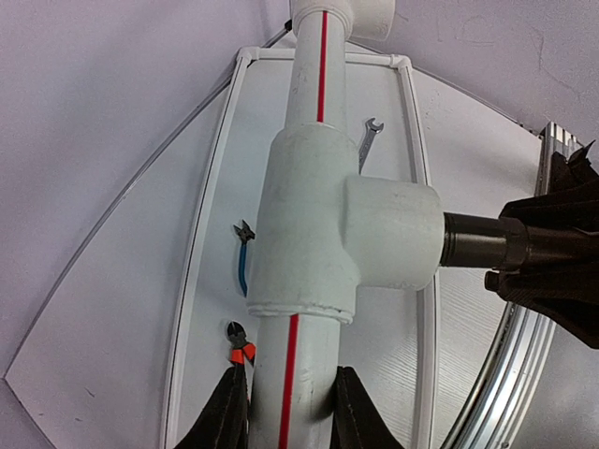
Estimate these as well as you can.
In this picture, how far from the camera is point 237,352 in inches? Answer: 17.0
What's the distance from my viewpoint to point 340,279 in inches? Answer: 3.5
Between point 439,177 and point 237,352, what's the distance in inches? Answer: 18.4
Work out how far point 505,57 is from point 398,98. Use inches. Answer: 11.2
